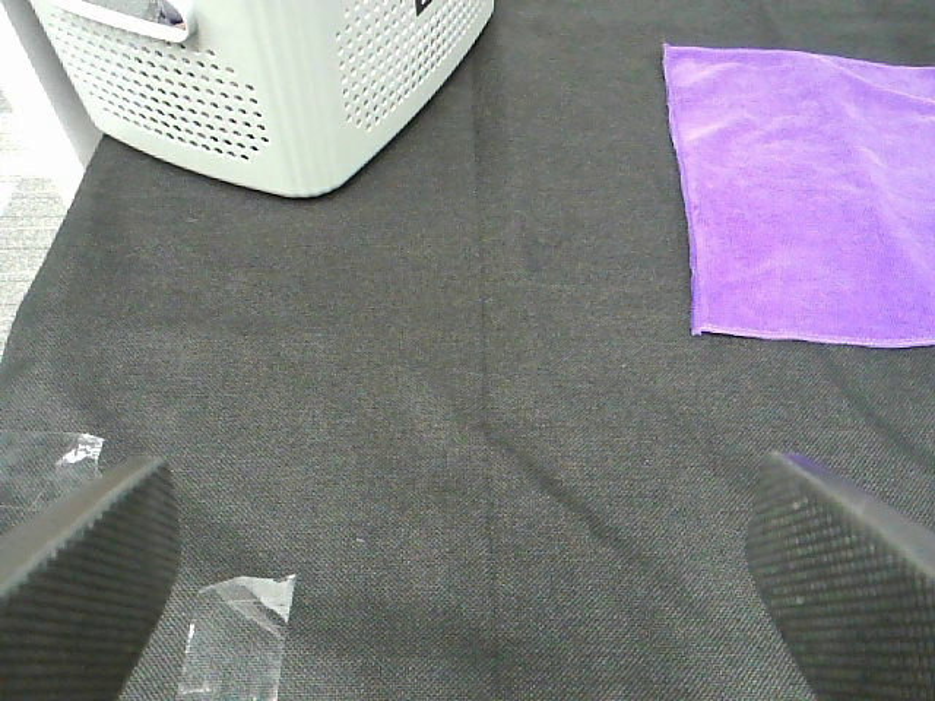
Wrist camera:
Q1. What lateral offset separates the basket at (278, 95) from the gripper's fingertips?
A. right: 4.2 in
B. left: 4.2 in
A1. B

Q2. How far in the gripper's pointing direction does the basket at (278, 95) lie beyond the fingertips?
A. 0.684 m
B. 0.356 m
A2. B

